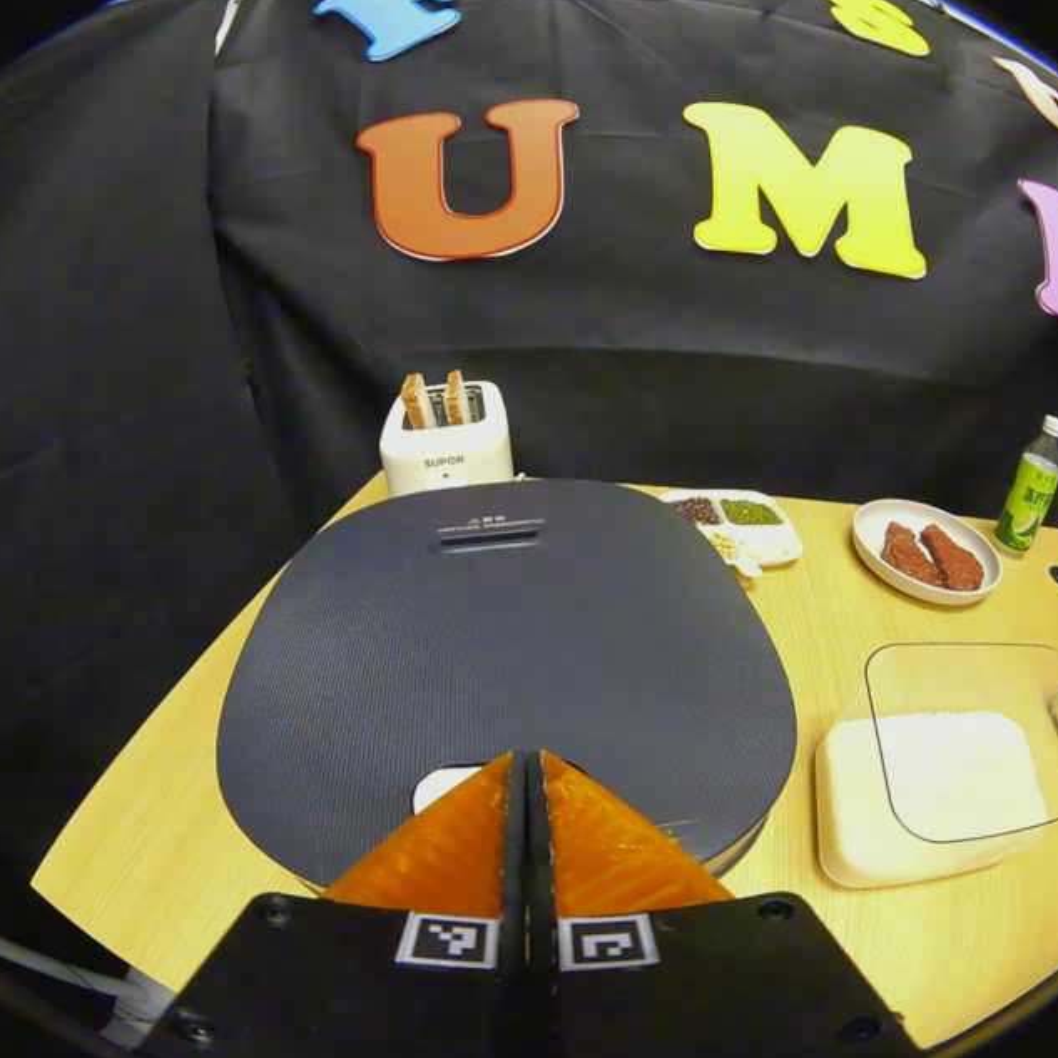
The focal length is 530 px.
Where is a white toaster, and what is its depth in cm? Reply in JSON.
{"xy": [447, 437], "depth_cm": 46.1}
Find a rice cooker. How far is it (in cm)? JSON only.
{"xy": [508, 662], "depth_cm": 17.7}
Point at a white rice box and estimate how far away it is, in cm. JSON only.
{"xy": [923, 788], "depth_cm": 23.5}
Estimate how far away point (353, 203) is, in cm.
55.6
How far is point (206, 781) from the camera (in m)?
0.31
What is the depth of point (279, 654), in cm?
17.9
